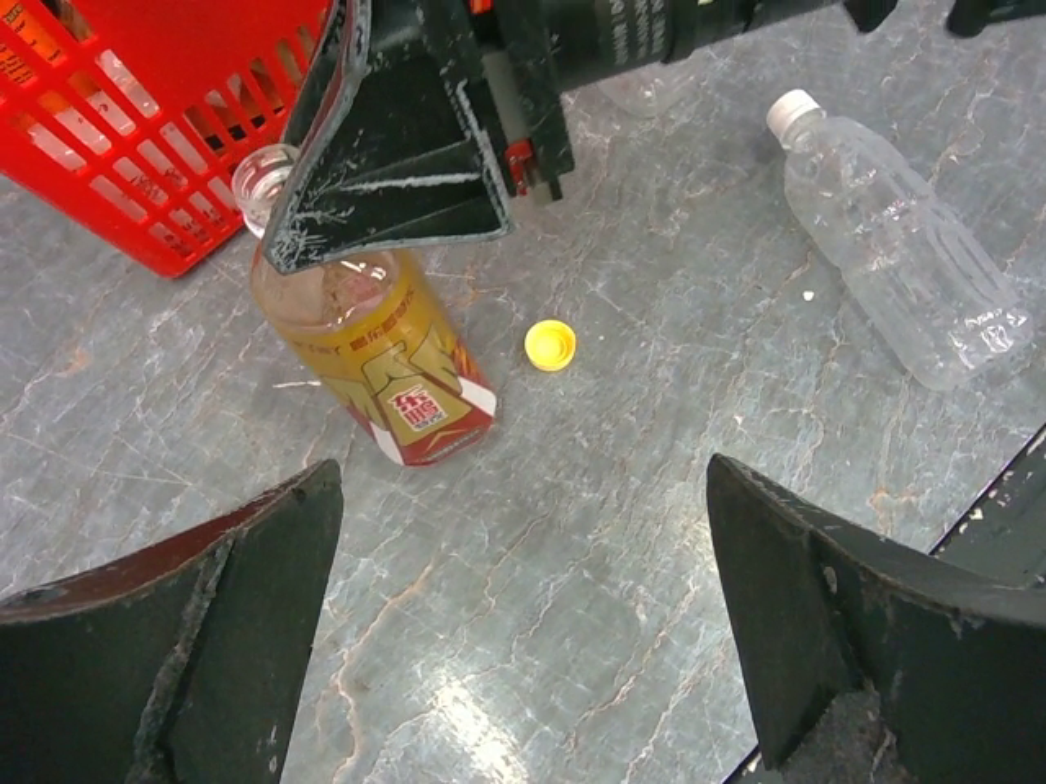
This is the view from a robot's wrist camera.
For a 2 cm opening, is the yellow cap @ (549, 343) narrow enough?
No.
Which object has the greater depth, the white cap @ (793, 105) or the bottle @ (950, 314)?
The white cap is more distant.
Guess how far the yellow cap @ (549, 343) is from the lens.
Estimated at 39.4 cm.
